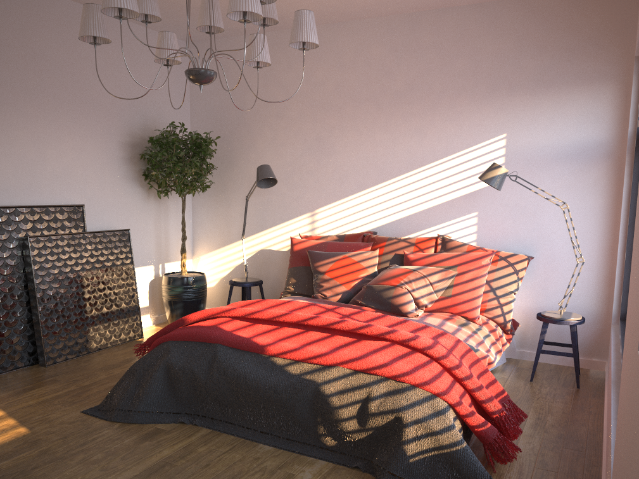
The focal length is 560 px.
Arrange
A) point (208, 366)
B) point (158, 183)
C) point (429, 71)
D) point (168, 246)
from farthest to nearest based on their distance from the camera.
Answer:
point (168, 246)
point (158, 183)
point (429, 71)
point (208, 366)

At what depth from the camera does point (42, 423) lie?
10.7 feet

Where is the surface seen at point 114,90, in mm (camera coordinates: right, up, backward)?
(-1860, 1352, -5172)

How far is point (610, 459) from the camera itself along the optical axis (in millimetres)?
2135

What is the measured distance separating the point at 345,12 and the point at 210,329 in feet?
10.1

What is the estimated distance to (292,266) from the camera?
4844 mm

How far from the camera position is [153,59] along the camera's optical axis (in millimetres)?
5593

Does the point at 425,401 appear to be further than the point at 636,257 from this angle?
Yes

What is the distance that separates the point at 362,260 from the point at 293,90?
6.36ft

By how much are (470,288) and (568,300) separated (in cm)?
73

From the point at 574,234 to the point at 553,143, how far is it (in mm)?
738

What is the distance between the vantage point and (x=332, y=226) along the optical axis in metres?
5.41

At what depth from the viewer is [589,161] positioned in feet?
14.3

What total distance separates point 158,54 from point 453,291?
2.55m

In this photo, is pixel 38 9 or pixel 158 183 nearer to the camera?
pixel 38 9

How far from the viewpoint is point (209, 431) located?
125 inches

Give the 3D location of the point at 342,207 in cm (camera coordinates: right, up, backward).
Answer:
(22, 30, -534)

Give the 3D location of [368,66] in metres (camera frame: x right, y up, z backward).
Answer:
(0.44, 1.56, -5.13)

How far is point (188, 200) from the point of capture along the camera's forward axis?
613 centimetres

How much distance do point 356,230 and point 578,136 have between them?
202cm

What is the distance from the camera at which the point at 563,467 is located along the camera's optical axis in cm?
279

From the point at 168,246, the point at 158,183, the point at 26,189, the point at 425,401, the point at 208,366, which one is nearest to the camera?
the point at 425,401

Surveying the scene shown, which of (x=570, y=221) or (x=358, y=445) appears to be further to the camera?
(x=570, y=221)
